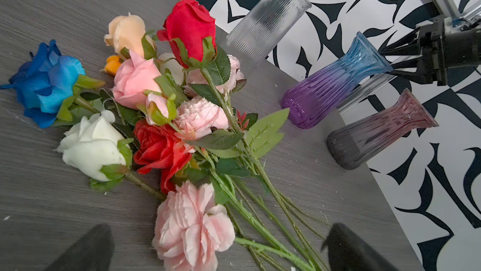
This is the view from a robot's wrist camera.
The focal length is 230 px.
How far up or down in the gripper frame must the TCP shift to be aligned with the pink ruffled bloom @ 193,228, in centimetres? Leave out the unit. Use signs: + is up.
-8.6

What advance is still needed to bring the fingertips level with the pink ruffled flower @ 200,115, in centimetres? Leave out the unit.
14.1

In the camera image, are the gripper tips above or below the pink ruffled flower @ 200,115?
Below

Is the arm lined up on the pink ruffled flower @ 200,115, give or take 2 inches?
Yes

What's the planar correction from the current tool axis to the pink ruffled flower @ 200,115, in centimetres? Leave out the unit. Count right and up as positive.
(-1.4, -2.1)

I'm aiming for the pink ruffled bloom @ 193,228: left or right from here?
left

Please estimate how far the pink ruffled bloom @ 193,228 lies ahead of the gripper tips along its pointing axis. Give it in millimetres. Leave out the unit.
71

